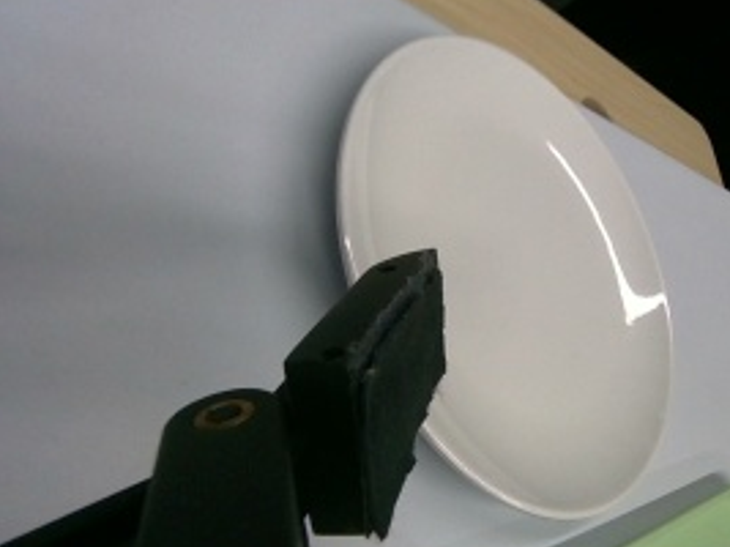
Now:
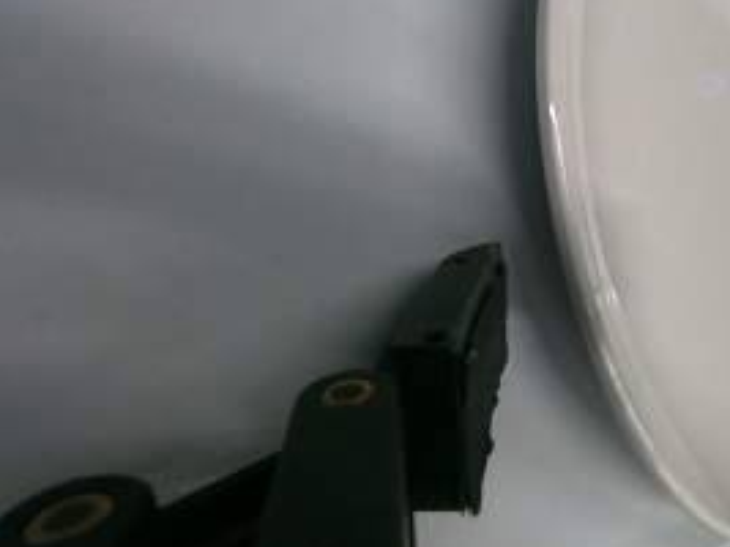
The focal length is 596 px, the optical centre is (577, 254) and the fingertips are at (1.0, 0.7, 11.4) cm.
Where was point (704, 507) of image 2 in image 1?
[525, 497]
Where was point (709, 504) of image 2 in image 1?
[523, 496]
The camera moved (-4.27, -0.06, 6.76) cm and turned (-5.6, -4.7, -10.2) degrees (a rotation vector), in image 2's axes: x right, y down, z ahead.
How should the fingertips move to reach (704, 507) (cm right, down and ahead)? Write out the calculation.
Match in image 1: (525, 497)
Lens distortion: small
Corrected for the turn = (525, 497) rotated by (5.6, 4.7, 10.2) degrees = (539, 422)
Shift in x = 539 - 704 = -165 px
Pixels from centre = 539 - 577 = -38 px
Depth = (focal length * move right - pixels from centre * move ahead) / shift = (596 * (-4.27) - (-38) * 6.76) / (-165) = (-2544.92 - (-256.88)) / (-165) = -2288.04 / (-165) = 13.9 cm
Right of the camera = (x - centre x) * depth / focal length = (704 - 577) * 13.9 / 596 = 3.0 cm
Down from the camera = (y - centre y) * depth / focal length = (507 - 254) * 13.9 / 596 = 5.9 cm
Offset = (right, down, depth) - fingertips = (3.0, 5.9, 13.9) - (1.0, 0.7, 11.4) = (2.0, 5.2, 2.5) cm
Is that point where the fingertips would close? no
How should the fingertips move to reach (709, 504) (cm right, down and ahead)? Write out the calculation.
Match in image 1: (523, 496)
Lens distortion: small
Corrected for the turn = (523, 496) rotated by (5.6, 4.7, 10.2) degrees = (538, 421)
Shift in x = 538 - 709 = -171 px
Pixels from centre = 538 - 577 = -39 px
Depth = (focal length * move right - pixels from centre * move ahead) / shift = (596 * (-4.27) - (-39) * 6.76) / (-171) = (-2544.92 - (-263.64)) / (-171) = -2281.28 / (-171) = 13.3 cm
Right of the camera = (x - centre x) * depth / focal length = (709 - 577) * 13.3 / 596 = 2.9 cm
Down from the camera = (y - centre y) * depth / focal length = (504 - 254) * 13.3 / 596 = 5.6 cm
Offset = (right, down, depth) - fingertips = (2.9, 5.6, 13.3) - (1.0, 0.7, 11.4) = (1.9, 4.9, 1.9) cm
Is that point where the fingertips would close? no
